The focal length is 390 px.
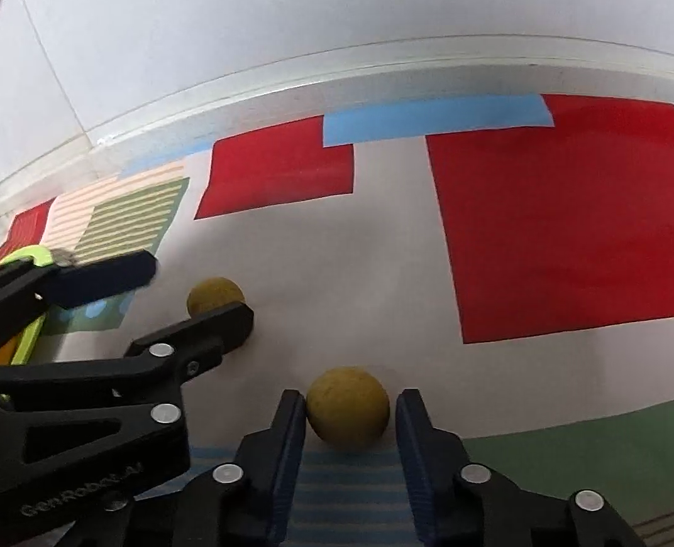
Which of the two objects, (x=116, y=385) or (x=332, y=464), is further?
(x=332, y=464)

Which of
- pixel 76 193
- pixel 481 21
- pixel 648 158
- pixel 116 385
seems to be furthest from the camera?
pixel 76 193

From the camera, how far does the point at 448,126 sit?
23.7cm

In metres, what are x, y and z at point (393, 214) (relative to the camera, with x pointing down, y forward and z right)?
(-0.031, 0.201, 0.030)

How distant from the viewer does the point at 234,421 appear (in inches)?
5.46

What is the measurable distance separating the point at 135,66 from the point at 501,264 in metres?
0.312

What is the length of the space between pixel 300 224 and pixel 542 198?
5.21 inches

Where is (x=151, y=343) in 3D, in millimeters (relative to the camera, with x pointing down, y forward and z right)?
(21, 110, -58)

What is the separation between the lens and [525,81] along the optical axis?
0.770 ft

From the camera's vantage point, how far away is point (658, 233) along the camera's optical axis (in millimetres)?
149

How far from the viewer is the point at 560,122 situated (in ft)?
0.700

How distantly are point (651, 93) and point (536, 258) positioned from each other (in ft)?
0.733

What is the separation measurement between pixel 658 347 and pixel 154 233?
28.9 centimetres

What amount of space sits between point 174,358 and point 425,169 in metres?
0.174

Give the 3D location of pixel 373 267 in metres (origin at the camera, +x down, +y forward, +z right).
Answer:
(-0.003, 0.178, 0.017)

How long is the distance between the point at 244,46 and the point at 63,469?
11.38 inches

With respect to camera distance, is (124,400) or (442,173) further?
(442,173)

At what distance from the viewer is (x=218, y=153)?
274 mm

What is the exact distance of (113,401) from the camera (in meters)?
0.093

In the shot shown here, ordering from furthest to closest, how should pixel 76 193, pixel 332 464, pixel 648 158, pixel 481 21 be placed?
pixel 76 193 → pixel 481 21 → pixel 648 158 → pixel 332 464

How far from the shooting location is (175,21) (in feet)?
0.765

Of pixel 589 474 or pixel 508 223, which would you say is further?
pixel 508 223

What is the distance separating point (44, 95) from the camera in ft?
0.873
